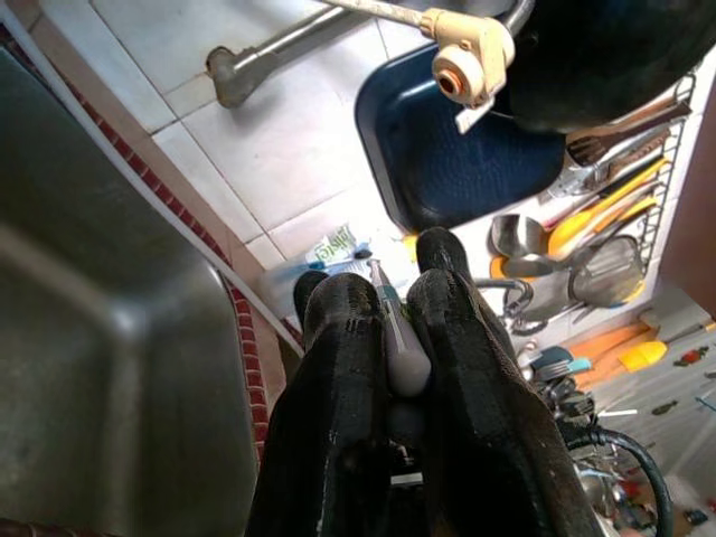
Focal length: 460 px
<question>Distance, the point at (337,133) to the point at (686,271), in cm? Tell me briefly.</question>
<answer>Somewhere around 81.1 cm.</answer>
<question>what is distance of the point at (584,335) to the camera
(Unit: cm) Tell me briefly.</question>
<answer>109.1 cm.</answer>
<question>From the camera, how far is the point at (337,133), in cm? Tell me briefly.</question>
<answer>54.5 cm.</answer>
<question>Estimate the distance from the camera to the point at (686,271). (Unit: cm) Tell me briefly.</question>
<answer>I'd say 91.2 cm.</answer>
<question>Judge whether the point at (453,223) lies more than 120 cm away from the camera.</question>
<answer>no</answer>
<question>Does the camera see the point at (544,307) at a greater distance than the point at (150,489)?</question>
<answer>yes</answer>
<question>Say whether the point at (28,425) is located less than 50 cm from the camera that shot this.</question>
<answer>yes</answer>
